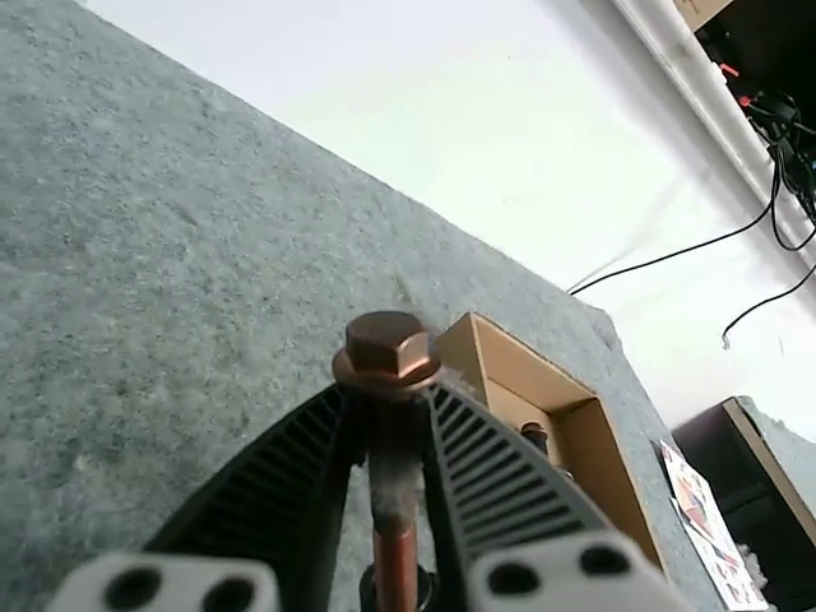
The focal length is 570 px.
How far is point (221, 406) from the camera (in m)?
0.24
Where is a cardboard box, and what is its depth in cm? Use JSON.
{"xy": [523, 388], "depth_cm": 44.0}
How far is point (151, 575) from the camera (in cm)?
7.5
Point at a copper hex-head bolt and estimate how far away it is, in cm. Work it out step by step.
Pixel: (386, 357)
Endpoints: (378, 393), (402, 312)
Size in pixels = sqrt((402 - 378)^2 + (393 - 312)^2) = 84 px
True size: about 1.6 cm
Depth = focal length * true size / size in pixels = 570 * 1.6 / 84 = 10.9 cm
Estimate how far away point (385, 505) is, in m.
0.12
